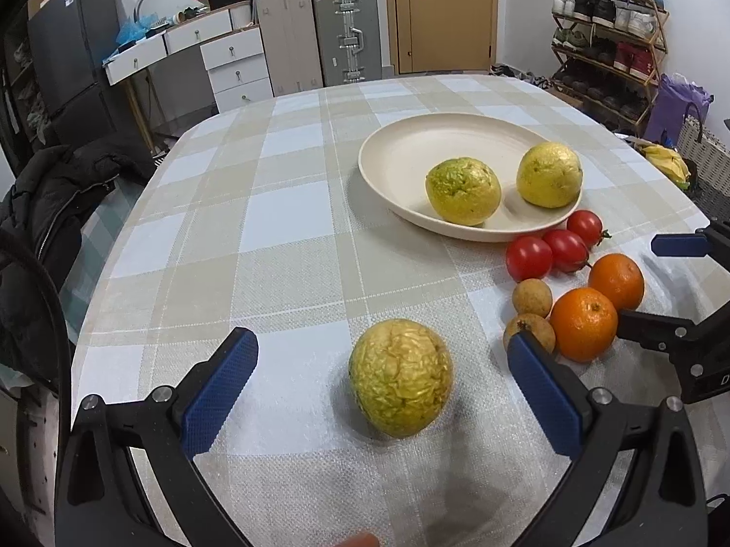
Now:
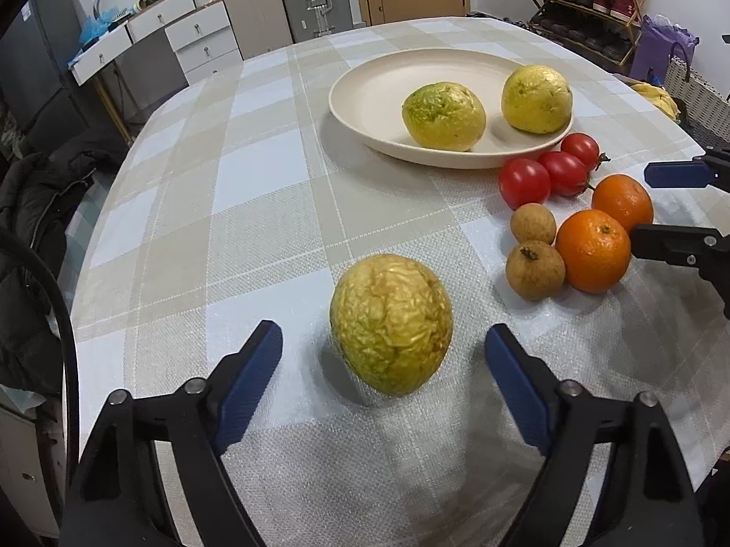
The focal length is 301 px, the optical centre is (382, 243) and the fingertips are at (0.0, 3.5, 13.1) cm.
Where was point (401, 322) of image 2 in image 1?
[410, 379]
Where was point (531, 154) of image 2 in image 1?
[538, 232]
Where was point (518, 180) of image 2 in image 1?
[523, 256]
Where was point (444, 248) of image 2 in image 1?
[451, 313]
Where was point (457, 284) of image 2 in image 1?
[459, 347]
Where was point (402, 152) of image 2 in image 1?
[422, 221]
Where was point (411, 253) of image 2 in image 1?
[422, 315]
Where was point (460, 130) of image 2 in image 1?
[476, 206]
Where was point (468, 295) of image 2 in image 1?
[468, 357]
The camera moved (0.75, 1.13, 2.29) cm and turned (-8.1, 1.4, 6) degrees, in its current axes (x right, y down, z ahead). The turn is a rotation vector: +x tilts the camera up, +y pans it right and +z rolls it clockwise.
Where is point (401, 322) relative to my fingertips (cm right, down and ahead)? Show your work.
Match in image 1: (410, 379)
Lens distortion: too large to triangulate
Depth by eye ≈ 10.2 cm
Right of the camera = (x - centre x) · depth / focal length = (401 - 382) · 10.2 / 301 = 0.6 cm
Down from the camera = (y - centre y) · depth / focal length = (322 - 243) · 10.2 / 301 = 2.7 cm
Offset = (right, down, depth) - fingertips = (0.6, 2.7, 10.2) - (0.0, 3.5, 13.1) = (0.6, -0.8, -2.9) cm
Would the fingertips close on that exact spot? maybe
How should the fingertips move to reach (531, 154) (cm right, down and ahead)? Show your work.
Match in image 1: (538, 232)
Lens distortion: too large to triangulate
Depth by eye ≈ 18.4 cm
Right of the camera ≈ 10.4 cm
Down from the camera ≈ -6.2 cm
Offset = (right, down, depth) - fingertips = (10.4, -6.2, 18.4) - (0.0, 3.5, 13.1) = (10.4, -9.7, 5.3) cm
Would the fingertips close on that exact spot? no
